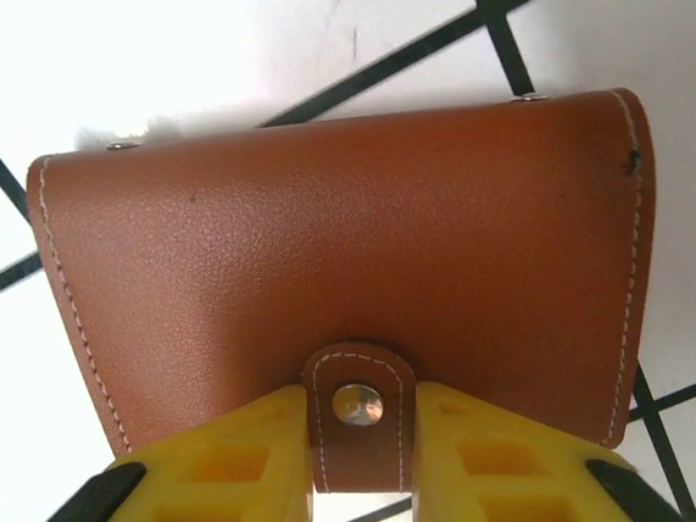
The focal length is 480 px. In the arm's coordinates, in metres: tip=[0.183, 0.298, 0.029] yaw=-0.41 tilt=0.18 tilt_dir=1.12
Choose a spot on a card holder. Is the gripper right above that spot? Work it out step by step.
Card holder: at (327, 242)
Going straight down, the gripper lands at: (361, 412)
Offset right in the image ≈ -0.005 m
Offset up in the image ≈ 0.035 m
Image right, in the arm's axes = (cos(yaw), sin(yaw)) = (cos(-0.41), sin(-0.41)) = (0.917, -0.399)
Image up, in the arm's axes = (-sin(yaw), cos(yaw)) = (0.399, 0.917)
Move = offset right × image right + offset up × image up = -0.005 × (0.917, -0.399) + 0.035 × (0.399, 0.917) = (0.009, 0.034) m
Target = tip + move = (0.183, 0.298) + (0.009, 0.034) = (0.192, 0.332) m
Distance to move = √(0.009² + 0.034²) = 0.035 m
Lined up (within 0.02 m)? 0.035 ≥ 0.02, so no
